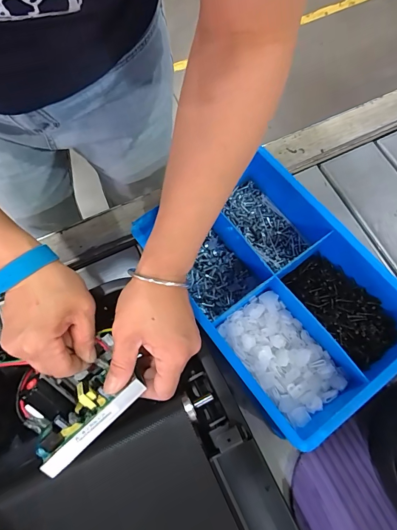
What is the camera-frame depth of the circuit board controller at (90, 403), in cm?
33.9
